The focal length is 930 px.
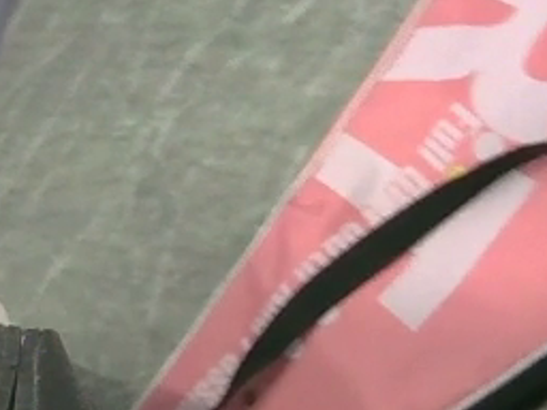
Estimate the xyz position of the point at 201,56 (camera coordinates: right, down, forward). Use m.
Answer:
(-0.048, -0.095, 0.604)

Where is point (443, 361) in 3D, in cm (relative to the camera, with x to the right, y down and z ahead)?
(7.1, 6.9, 42.9)

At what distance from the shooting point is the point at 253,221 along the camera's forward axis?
537 mm

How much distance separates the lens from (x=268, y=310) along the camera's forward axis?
0.484 m

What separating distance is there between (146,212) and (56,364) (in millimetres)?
480

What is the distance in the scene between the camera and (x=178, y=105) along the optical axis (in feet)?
1.984

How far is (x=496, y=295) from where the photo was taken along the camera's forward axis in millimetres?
426

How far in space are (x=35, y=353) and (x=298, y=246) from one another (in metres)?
0.367

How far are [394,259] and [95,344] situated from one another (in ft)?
0.731

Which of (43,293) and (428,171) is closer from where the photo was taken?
(428,171)

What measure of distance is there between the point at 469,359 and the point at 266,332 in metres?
0.101

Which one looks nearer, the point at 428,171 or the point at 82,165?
the point at 428,171

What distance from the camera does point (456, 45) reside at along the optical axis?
0.472 m

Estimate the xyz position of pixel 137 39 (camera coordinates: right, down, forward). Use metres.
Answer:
(-0.096, -0.116, 0.651)

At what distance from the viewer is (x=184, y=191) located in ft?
1.895

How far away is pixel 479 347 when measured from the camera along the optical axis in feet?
1.383

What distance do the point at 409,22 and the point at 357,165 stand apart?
0.076 metres

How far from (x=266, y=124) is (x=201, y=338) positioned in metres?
0.131

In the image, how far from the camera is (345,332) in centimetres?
45.9

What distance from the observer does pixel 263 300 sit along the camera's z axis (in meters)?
0.488
